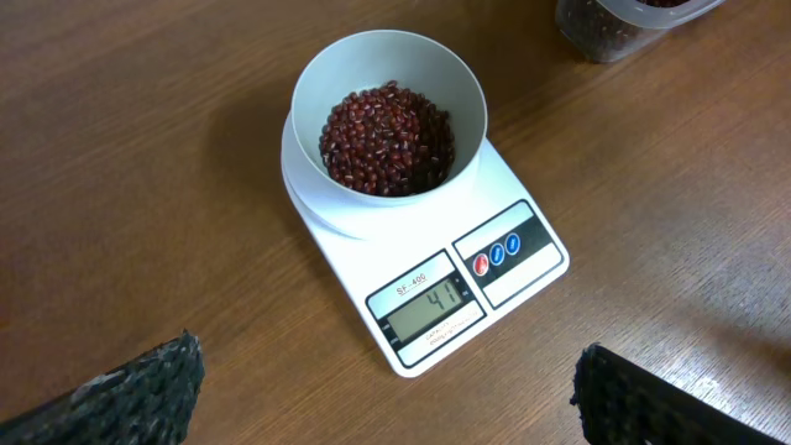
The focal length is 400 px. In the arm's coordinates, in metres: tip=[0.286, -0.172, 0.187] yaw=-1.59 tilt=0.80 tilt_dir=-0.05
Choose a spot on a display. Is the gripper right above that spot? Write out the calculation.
Display: at (435, 303)
Spot straight below the gripper: (385, 366)
Offset right in the picture ≈ 0.034 m
Offset up in the picture ≈ 0.041 m
Picture right, in the arm's axes = (cos(yaw), sin(yaw)) = (cos(-1.59), sin(-1.59)) = (-0.019, -1.000)
Picture up, in the arm's axes = (-sin(yaw), cos(yaw)) = (1.000, -0.019)
Move = offset right * picture right + offset up * picture up = 0.034 * (-0.019, -1.000) + 0.041 * (1.000, -0.019) = (0.040, -0.035) m
Target = tip + move = (0.286, -0.172) + (0.040, -0.035) = (0.326, -0.207) m
Length of the move = sqrt(0.040^2 + (-0.035)^2) = 0.053 m
Lined up (within 0.02 m)? 0.053 >= 0.02, so no
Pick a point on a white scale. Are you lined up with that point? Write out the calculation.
White scale: at (451, 258)
Spot straight below the gripper: (385, 366)
Offset right in the picture ≈ 0.047 m
Offset up in the picture ≈ 0.072 m
Picture right, in the arm's axes = (cos(yaw), sin(yaw)) = (cos(-1.59), sin(-1.59)) = (-0.019, -1.000)
Picture up, in the arm's axes = (-sin(yaw), cos(yaw)) = (1.000, -0.019)
Move = offset right * picture right + offset up * picture up = 0.047 * (-0.019, -1.000) + 0.072 * (1.000, -0.019) = (0.071, -0.048) m
Target = tip + move = (0.286, -0.172) + (0.071, -0.048) = (0.357, -0.220) m
Length of the move = sqrt(0.071^2 + (-0.048)^2) = 0.086 m
Lined up (within 0.02 m)? 0.086 >= 0.02, so no
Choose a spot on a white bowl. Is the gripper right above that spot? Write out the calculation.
White bowl: at (372, 57)
Spot straight below the gripper: (385, 366)
Offset right in the picture ≈ -0.012 m
Offset up in the picture ≈ 0.200 m
Picture right, in the arm's axes = (cos(yaw), sin(yaw)) = (cos(-1.59), sin(-1.59)) = (-0.019, -1.000)
Picture up, in the arm's axes = (-sin(yaw), cos(yaw)) = (1.000, -0.019)
Move = offset right * picture right + offset up * picture up = -0.012 * (-0.019, -1.000) + 0.200 * (1.000, -0.019) = (0.200, 0.008) m
Target = tip + move = (0.286, -0.172) + (0.200, 0.008) = (0.486, -0.164) m
Length of the move = sqrt(0.200^2 + 0.008^2) = 0.200 m
Lined up (within 0.02 m)? 0.200 >= 0.02, so no
